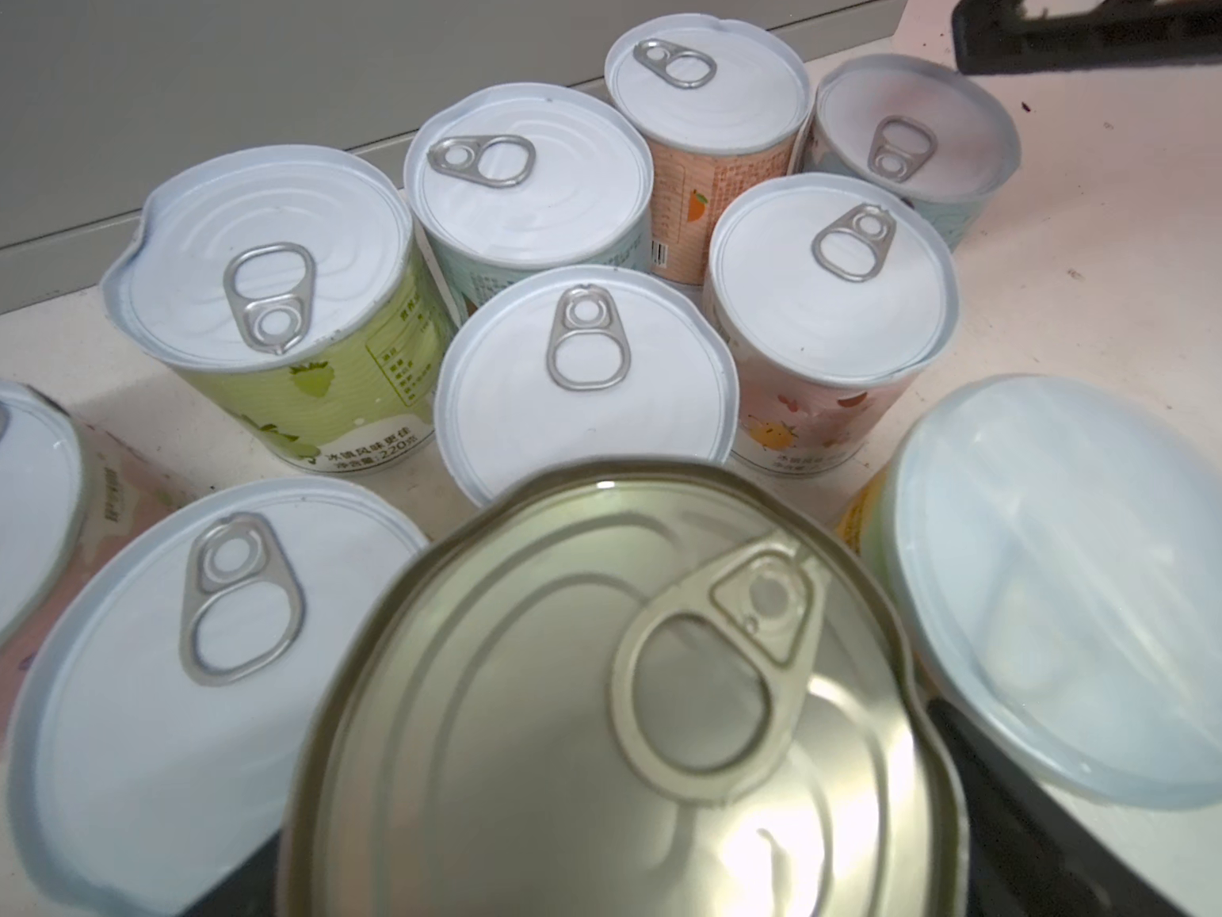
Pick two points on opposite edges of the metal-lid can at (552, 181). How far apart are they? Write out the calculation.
Physical size ≈ 7.4 cm
Opposite edges: (418, 216), (651, 157)
Apparent size = √((651 − 418)² + (216 − 157)²) = 240 px
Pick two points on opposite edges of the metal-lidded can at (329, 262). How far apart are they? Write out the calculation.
Physical size ≈ 7.3 cm
Opposite edges: (218, 405), (391, 185)
Apparent size = √((391 − 218)² + (405 − 185)²) = 280 px
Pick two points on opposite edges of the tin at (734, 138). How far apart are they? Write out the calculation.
Physical size ≈ 5.6 cm
Opposite edges: (653, 158), (806, 121)
Apparent size = √((806 − 653)² + (158 − 121)²) = 157 px
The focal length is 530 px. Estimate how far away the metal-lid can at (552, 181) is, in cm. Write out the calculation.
Distance = focal length × physical size ÷ apparent size = 530 × 7.4 ÷ 240 = 16.3 cm
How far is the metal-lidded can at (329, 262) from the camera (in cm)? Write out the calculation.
Distance = focal length × physical size ÷ apparent size = 530 × 7.3 ÷ 280 = 13.8 cm
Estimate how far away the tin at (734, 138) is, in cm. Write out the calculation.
Distance = focal length × physical size ÷ apparent size = 530 × 5.6 ÷ 157 = 18.9 cm
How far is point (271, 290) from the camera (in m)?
0.139
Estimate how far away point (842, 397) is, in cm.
14.7
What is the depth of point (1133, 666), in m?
0.093
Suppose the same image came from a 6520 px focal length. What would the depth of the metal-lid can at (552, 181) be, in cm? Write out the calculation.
Distance = focal length × physical size ÷ apparent size = 6520 × 7.4 ÷ 240 = 201.0 cm
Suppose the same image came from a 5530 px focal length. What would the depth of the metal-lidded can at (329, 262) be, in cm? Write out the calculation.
Distance = focal length × physical size ÷ apparent size = 5530 × 7.3 ÷ 280 = 144.2 cm
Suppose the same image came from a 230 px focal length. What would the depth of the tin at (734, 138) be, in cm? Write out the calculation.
Distance = focal length × physical size ÷ apparent size = 230 × 5.6 ÷ 157 = 8.2 cm
